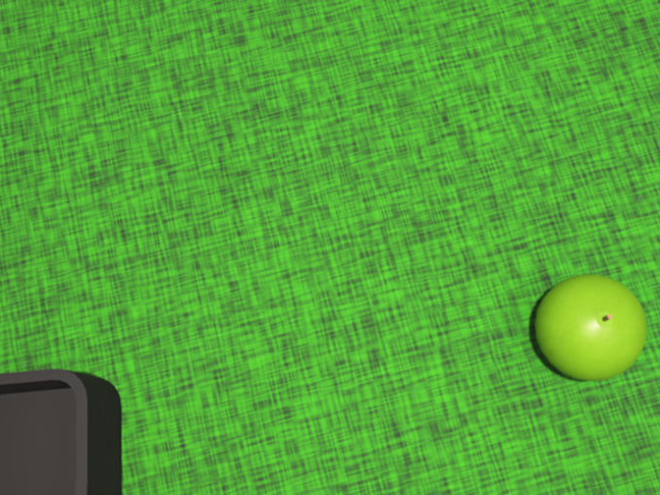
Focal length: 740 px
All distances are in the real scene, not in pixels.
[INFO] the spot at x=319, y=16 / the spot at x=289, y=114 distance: 76 mm.
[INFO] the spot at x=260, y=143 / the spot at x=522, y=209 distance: 176 mm.
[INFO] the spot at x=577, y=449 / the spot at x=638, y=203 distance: 159 mm.
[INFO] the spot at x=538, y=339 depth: 420 mm.
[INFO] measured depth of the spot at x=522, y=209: 469 mm.
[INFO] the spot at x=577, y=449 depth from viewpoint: 430 mm.
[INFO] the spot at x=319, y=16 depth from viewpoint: 513 mm.
